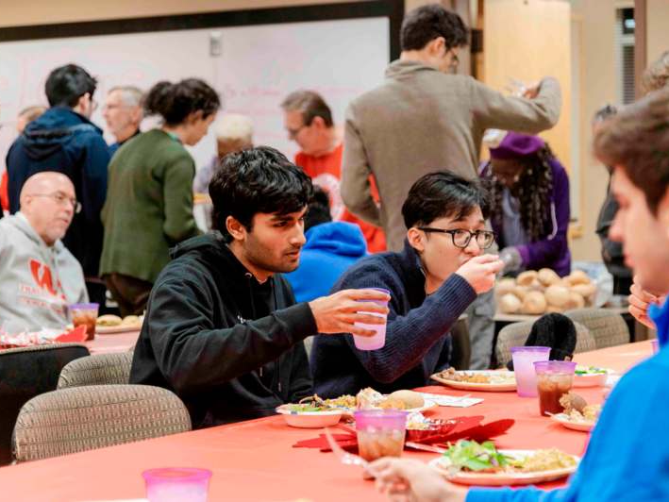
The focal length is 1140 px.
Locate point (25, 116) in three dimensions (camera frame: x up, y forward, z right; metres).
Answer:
(0.82, 6.96, -1.88)

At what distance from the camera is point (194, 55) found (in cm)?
742

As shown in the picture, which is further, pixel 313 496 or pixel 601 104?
pixel 601 104

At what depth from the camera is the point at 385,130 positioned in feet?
14.4

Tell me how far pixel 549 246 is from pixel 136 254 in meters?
1.92

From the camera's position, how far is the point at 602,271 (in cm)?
620

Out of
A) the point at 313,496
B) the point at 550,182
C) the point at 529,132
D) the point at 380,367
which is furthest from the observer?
the point at 550,182

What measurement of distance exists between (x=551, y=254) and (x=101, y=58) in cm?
372

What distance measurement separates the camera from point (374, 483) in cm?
175

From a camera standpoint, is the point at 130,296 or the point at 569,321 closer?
the point at 569,321

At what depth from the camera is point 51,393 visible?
225 centimetres

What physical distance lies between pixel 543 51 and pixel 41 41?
3.50 m

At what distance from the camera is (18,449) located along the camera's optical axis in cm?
214

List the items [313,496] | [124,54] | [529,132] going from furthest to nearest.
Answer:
1. [124,54]
2. [529,132]
3. [313,496]

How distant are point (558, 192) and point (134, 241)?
198cm

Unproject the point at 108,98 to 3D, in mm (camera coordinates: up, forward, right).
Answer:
(852, 6381, -1261)

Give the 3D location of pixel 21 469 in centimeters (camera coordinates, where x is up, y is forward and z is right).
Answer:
(-36, 190, -52)

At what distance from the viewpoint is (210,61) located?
7.37m

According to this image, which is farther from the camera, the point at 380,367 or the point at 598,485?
the point at 380,367

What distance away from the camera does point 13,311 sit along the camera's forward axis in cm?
442

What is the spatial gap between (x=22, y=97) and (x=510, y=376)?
5.86m

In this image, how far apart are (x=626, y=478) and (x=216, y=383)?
1.50 metres

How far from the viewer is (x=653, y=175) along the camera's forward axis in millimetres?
1060
